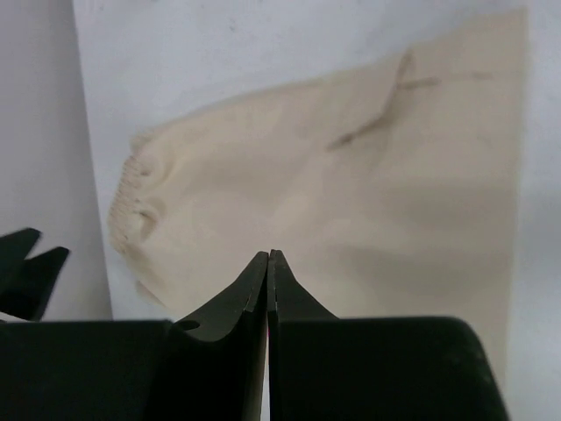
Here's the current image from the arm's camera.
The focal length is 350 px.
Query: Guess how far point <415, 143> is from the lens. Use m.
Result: ~0.249 m
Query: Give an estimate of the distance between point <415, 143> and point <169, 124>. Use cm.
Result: ~32.8 cm
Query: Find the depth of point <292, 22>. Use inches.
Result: ~12.1 in
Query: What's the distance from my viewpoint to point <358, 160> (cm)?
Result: ~28.0 cm
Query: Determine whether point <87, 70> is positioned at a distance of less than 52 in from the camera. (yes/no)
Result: Yes
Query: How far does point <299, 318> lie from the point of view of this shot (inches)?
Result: ~3.0 in
